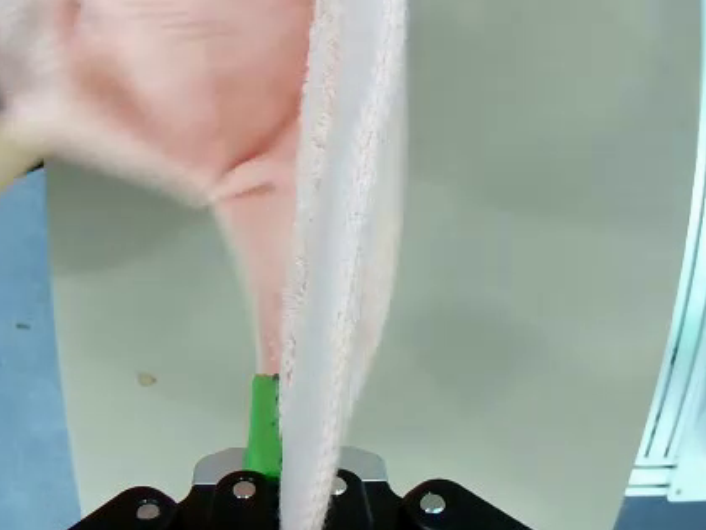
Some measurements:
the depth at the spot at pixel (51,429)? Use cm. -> 168.7 centimetres.
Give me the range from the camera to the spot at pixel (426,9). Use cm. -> 46.8 centimetres.
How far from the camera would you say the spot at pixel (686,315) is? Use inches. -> Around 25.8 inches.
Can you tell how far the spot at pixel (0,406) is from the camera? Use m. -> 1.688 metres from the camera.
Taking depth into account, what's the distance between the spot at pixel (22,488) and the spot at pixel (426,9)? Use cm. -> 200.6 centimetres
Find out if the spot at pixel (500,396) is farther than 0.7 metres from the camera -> No.
